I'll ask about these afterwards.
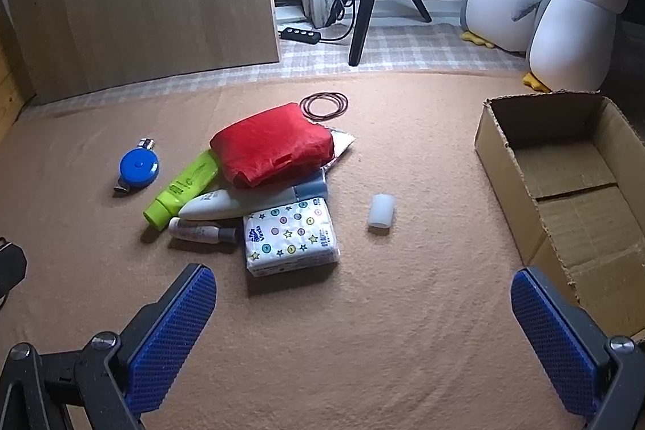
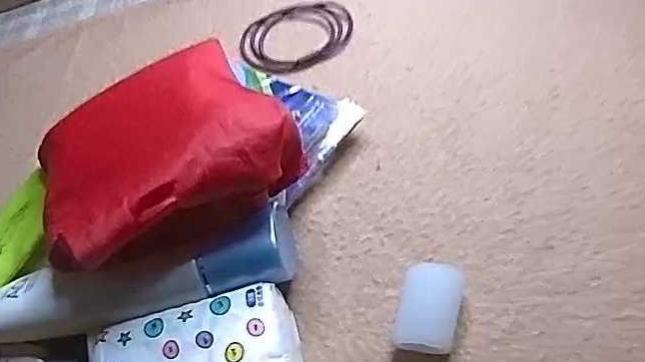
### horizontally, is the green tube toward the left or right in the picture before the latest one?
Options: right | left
left

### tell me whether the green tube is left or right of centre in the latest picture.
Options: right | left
left

